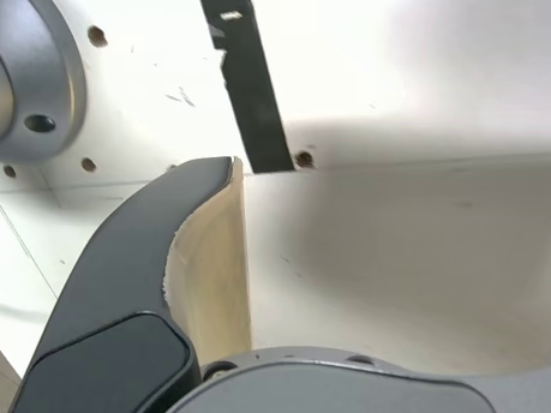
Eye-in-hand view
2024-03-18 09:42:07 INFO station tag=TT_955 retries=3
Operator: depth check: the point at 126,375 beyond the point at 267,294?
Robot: nope
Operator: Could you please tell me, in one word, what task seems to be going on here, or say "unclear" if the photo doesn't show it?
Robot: Unclear
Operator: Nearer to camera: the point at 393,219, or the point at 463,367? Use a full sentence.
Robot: Of the point at 393,219 and the point at 463,367, the lower depth value goes to the point at 393,219.
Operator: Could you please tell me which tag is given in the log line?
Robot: The tag is TT_955.
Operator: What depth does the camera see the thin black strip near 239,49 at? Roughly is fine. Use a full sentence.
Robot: The camera is separated from the thin black strip near 239,49 by 7 inches.
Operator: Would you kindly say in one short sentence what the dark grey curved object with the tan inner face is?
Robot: It appears to be a finger of the gripper.
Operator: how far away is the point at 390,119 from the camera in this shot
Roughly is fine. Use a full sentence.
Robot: From the lens, the point at 390,119 is about 7 inches away.
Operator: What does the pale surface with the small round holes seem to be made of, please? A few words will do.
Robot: Possibly white-painted board
